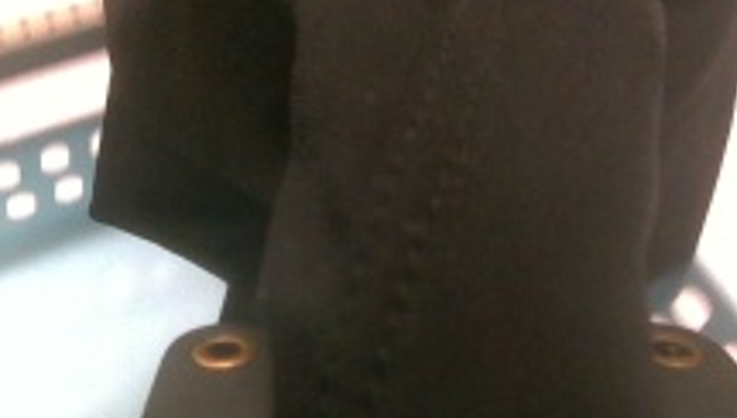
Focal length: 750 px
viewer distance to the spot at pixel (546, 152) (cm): 7.7
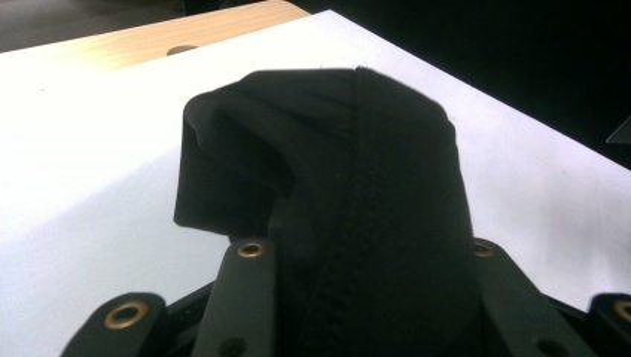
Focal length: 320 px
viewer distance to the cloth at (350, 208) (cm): 6.9
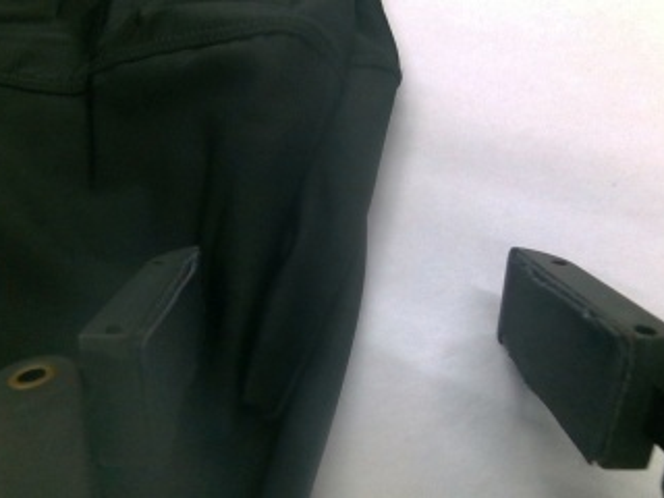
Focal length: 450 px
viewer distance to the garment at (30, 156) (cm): 15.8
